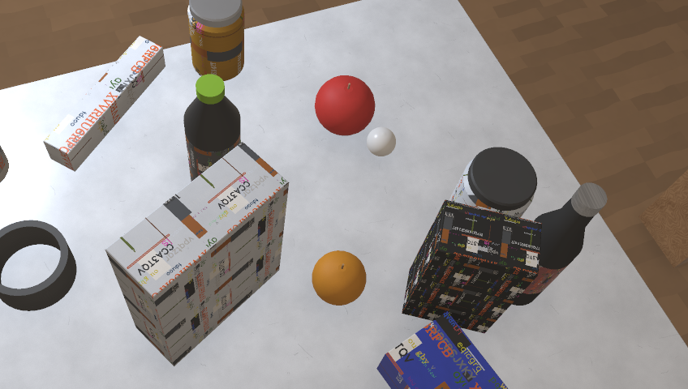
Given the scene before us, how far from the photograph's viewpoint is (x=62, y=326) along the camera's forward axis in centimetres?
81.8

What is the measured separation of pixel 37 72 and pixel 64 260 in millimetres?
1257

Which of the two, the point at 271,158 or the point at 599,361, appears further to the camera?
the point at 271,158

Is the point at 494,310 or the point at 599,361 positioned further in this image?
the point at 599,361

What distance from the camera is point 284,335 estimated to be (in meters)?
0.844

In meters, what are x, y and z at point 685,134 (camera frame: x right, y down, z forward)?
(0.977, -0.171, 2.059)

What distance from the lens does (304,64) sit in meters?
1.045

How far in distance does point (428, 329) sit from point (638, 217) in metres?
1.295

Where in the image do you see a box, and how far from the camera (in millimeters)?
[472, 266], 729 millimeters

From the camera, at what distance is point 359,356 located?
33.17 inches

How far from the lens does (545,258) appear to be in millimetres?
784

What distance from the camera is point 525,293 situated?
0.866m

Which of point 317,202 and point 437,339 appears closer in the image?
point 437,339

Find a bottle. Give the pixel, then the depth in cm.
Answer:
(210, 125), 78.3 cm

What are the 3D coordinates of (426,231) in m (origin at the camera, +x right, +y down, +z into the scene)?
(0.107, 0.048, 0.935)

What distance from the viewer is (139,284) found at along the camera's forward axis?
2.065 feet

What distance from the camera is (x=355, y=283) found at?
831 millimetres

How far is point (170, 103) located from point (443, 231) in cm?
45.4

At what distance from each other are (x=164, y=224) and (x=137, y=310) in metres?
0.129

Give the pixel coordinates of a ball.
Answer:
(380, 141)
